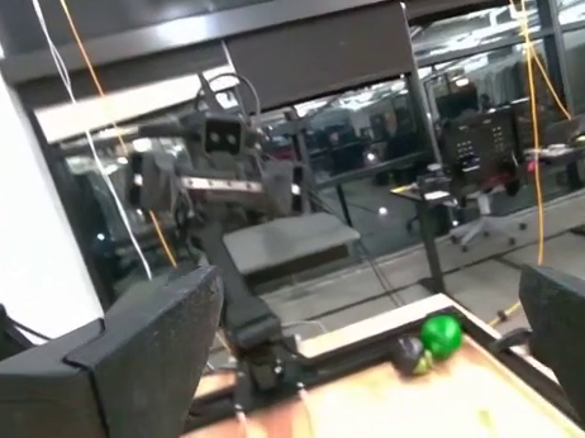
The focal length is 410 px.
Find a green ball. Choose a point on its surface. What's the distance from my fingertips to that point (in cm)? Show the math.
Where the fingertips would meet: pixel (378, 280), depth ≈ 10.9 cm
Green ball: pixel (441, 332), depth ≈ 67.6 cm
Forward = object depth - fingertip depth = 67.6 - 10.9 = 56.7 cm
Right of the fingertips ≈ 15.8 cm
Down from the fingertips ≈ 18.3 cm
Total distance = √(forward² + right² + down²) = √(56.7² + 15.8² + 18.3²) = 61.6 cm
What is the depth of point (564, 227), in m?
3.503
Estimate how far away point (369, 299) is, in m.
3.111
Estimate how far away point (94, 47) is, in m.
3.093
